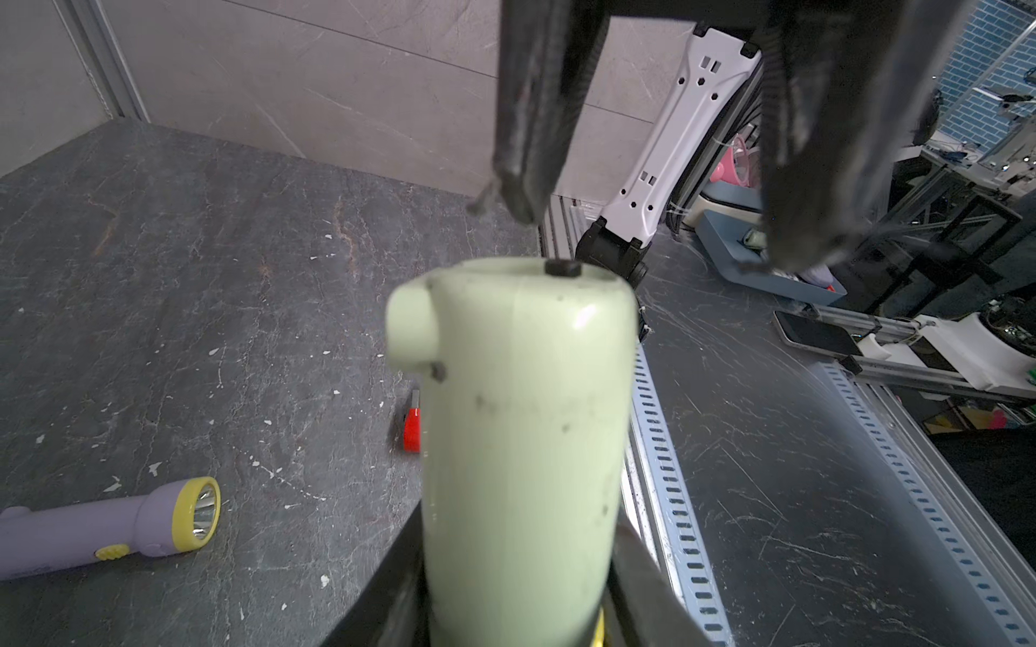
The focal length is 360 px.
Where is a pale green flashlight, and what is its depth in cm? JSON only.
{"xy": [520, 420], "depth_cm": 5.5}
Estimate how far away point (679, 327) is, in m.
0.582
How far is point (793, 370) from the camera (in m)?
0.578
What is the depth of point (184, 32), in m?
0.564
